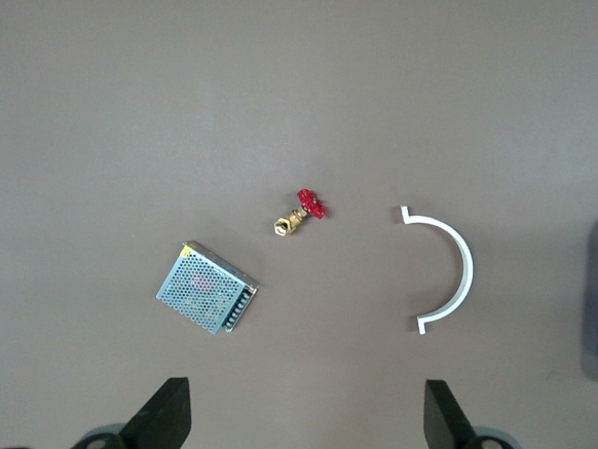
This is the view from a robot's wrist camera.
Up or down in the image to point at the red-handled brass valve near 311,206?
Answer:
Up.
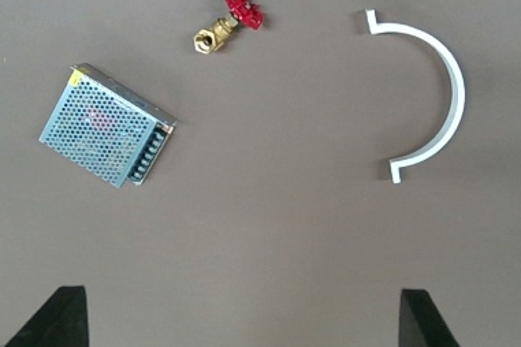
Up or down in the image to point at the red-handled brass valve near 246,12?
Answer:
Up.
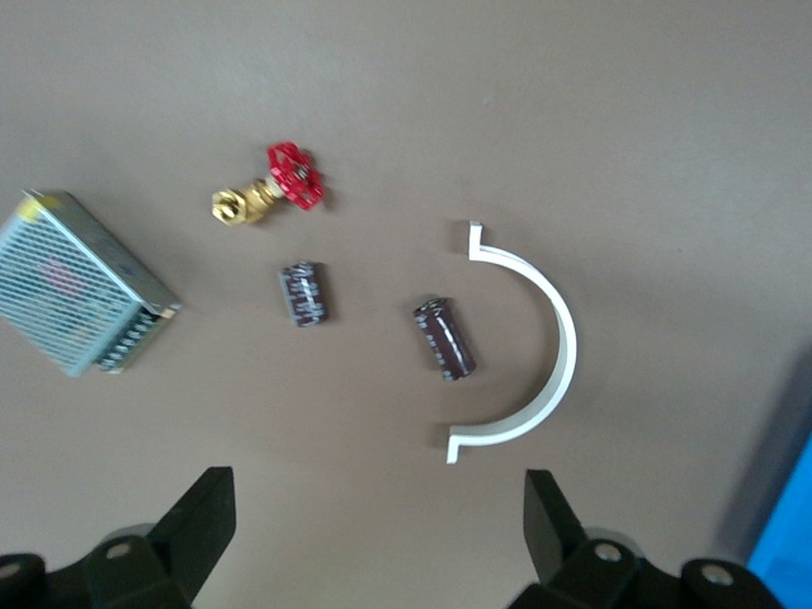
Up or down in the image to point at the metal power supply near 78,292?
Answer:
Up.
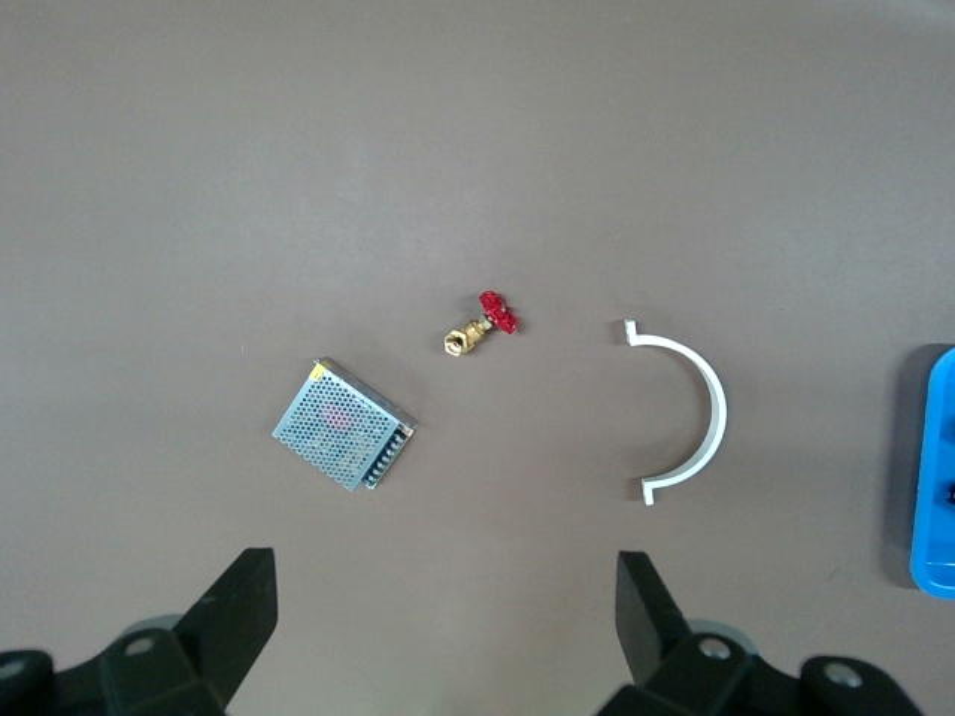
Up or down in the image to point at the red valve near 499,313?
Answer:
Up.
